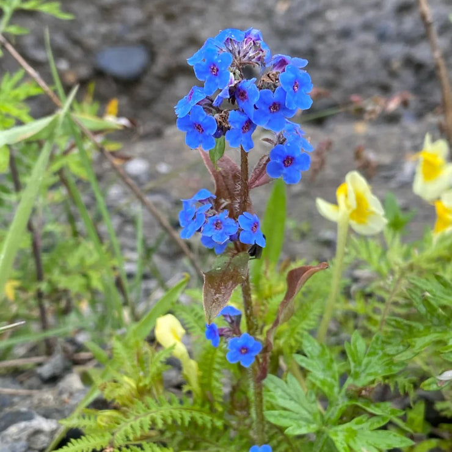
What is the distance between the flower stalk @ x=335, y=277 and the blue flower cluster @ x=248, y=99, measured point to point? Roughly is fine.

12 cm

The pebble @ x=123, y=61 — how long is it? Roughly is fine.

5 cm

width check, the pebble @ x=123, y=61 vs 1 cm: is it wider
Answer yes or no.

Yes

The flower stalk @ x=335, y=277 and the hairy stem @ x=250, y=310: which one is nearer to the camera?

The hairy stem

